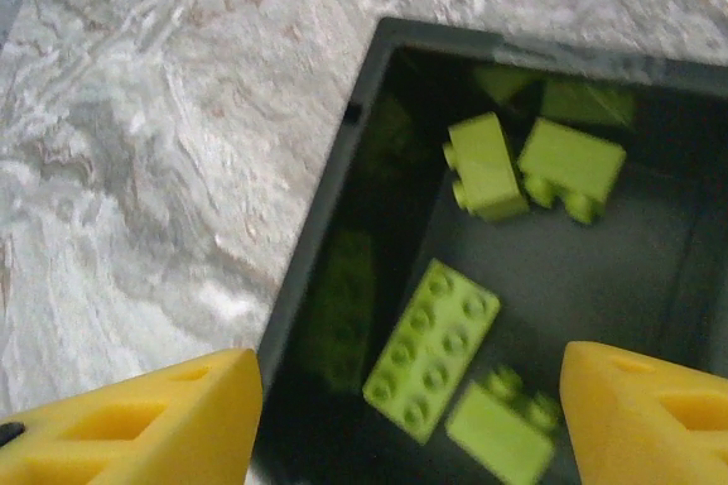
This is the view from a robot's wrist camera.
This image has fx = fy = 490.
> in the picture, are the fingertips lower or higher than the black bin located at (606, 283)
Lower.
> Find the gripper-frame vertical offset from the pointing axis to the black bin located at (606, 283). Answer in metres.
Down: 0.042 m.
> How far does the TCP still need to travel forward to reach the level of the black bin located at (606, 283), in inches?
3.3 in.
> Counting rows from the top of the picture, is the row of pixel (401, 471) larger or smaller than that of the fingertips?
Larger.
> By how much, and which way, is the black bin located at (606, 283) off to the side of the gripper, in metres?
Right: 0.076 m.
